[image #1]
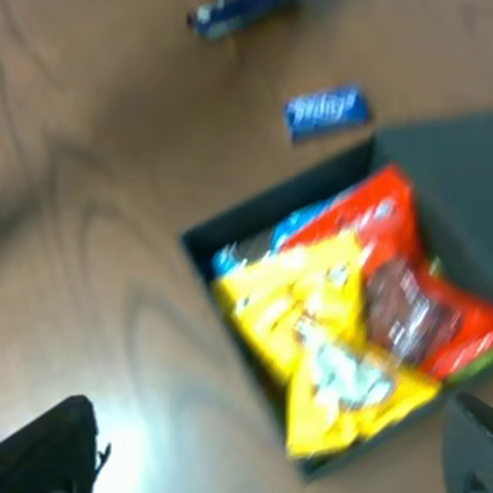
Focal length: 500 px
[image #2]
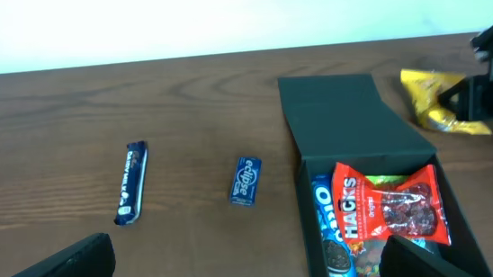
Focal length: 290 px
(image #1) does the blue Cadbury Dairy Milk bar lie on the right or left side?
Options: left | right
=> right
